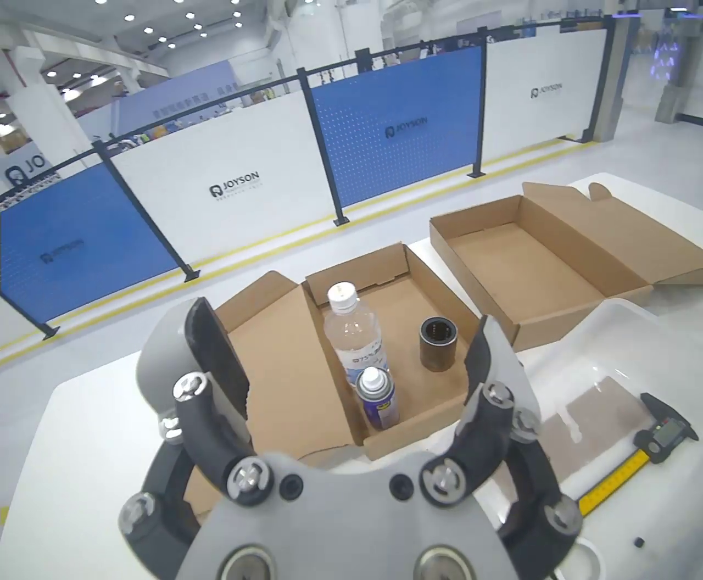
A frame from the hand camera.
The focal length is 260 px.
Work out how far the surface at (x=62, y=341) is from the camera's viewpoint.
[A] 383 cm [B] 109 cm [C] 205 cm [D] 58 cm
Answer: [C]
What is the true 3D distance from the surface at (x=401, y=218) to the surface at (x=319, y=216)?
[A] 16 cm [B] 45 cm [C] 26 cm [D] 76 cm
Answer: [D]
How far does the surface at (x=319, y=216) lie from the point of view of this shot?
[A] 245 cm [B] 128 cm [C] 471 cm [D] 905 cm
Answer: [A]
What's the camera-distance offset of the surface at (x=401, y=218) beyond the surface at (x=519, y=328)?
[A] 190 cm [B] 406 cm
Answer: [A]
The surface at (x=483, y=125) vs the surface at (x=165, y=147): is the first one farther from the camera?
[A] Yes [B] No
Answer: [A]
